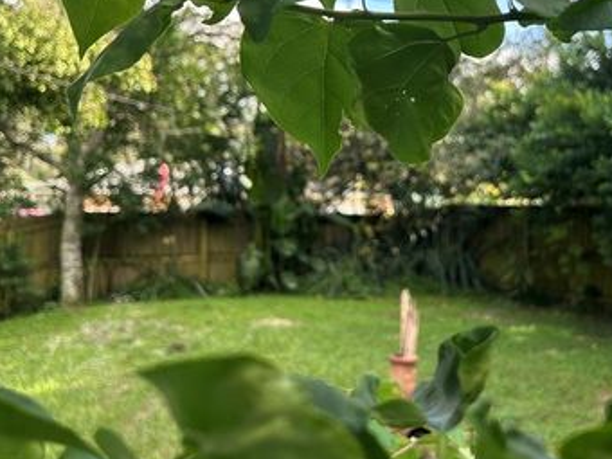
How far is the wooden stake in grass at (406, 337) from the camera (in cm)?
325.0
